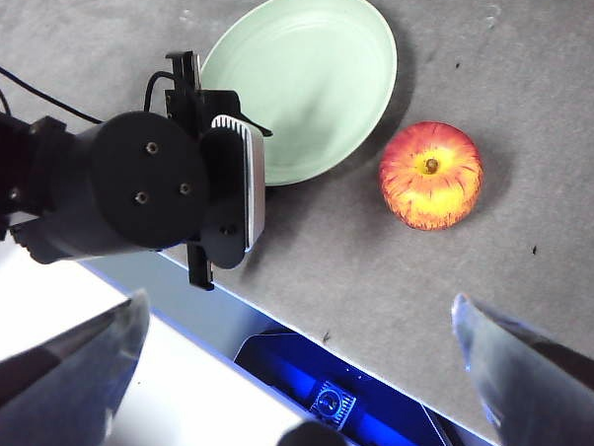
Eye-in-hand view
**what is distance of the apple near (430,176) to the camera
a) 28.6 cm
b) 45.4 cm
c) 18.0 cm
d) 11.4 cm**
a

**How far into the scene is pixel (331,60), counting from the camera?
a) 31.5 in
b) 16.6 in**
b

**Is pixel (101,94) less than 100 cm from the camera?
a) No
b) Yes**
b

